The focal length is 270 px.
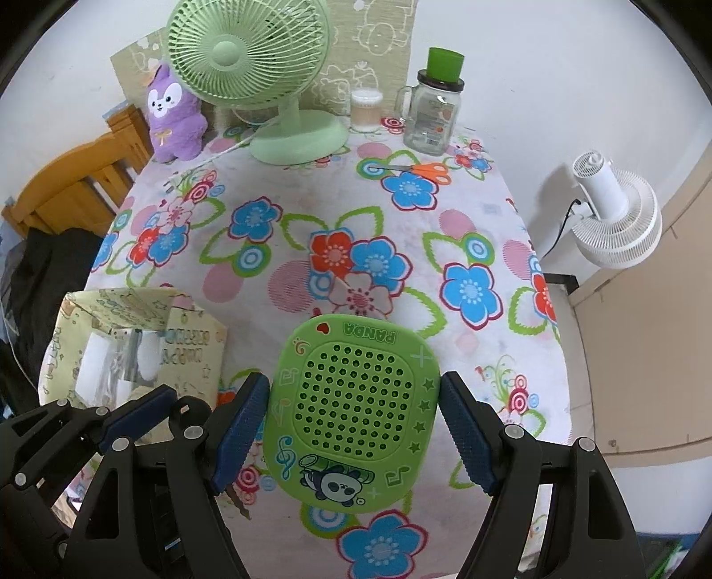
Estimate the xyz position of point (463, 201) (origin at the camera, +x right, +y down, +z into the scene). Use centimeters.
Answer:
(16.1, -15.1, 35.9)

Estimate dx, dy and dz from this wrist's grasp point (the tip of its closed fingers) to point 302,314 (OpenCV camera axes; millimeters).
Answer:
(-55, -26, 155)

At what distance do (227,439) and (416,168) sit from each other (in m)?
0.426

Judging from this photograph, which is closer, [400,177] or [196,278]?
[196,278]

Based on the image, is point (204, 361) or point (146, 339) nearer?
point (204, 361)

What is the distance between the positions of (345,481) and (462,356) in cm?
20.4

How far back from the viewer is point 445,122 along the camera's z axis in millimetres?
337

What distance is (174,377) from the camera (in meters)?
0.166

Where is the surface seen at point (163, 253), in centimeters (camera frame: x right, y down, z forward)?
(-27.0, -7.3, 31.7)

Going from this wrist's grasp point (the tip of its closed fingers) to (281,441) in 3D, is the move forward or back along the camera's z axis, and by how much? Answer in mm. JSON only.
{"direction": "back", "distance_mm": 24}

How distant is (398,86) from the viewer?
39.9cm

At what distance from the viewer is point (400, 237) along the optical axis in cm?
32.7

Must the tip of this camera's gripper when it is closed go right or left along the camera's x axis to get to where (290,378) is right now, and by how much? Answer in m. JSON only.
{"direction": "left", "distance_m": 0.029}

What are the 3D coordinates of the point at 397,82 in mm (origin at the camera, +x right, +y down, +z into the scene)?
(84, -424, 392)

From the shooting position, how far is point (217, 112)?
418 mm

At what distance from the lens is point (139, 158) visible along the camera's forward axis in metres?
0.423

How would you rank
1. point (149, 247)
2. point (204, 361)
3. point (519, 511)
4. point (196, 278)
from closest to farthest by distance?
point (519, 511), point (204, 361), point (196, 278), point (149, 247)

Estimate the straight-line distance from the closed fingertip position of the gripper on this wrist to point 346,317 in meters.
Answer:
0.032

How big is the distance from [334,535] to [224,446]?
0.215 meters

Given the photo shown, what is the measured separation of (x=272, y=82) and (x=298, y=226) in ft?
0.628

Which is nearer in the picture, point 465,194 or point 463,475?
point 463,475

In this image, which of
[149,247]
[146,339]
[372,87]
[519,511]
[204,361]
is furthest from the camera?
[372,87]

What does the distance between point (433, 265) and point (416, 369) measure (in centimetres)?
22.1

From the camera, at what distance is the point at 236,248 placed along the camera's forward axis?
31.8cm

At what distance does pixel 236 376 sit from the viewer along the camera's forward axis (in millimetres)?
254

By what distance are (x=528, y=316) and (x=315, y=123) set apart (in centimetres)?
45.2

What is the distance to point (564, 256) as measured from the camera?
93.4 cm
